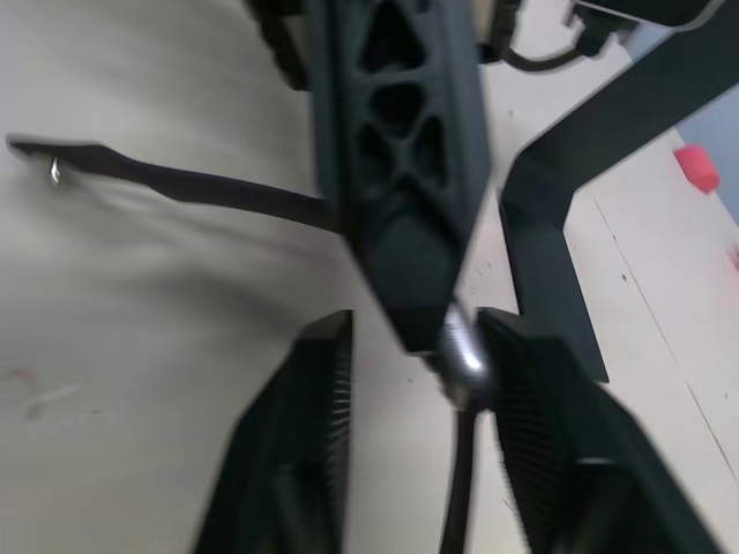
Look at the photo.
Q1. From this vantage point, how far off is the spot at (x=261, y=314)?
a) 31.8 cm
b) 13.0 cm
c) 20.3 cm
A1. b

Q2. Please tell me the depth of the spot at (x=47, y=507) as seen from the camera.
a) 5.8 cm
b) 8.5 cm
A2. b

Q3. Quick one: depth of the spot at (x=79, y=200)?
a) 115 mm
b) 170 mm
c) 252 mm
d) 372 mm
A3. a

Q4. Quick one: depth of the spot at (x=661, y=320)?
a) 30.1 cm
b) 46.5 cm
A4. a

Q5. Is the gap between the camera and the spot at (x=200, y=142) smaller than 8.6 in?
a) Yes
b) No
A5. a

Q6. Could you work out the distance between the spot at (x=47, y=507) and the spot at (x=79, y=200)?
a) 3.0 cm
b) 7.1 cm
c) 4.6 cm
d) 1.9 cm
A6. b

